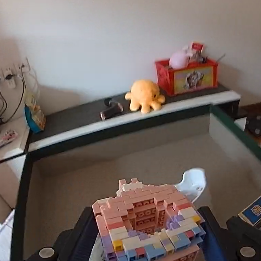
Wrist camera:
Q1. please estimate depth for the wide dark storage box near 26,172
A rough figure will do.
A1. 244 millimetres.

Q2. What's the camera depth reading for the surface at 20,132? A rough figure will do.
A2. 1013 millimetres.

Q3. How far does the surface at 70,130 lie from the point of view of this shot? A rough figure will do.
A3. 1030 millimetres.

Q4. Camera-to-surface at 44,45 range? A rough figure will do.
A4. 1040 millimetres.

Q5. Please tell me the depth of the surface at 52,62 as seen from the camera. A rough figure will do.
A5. 1101 millimetres.

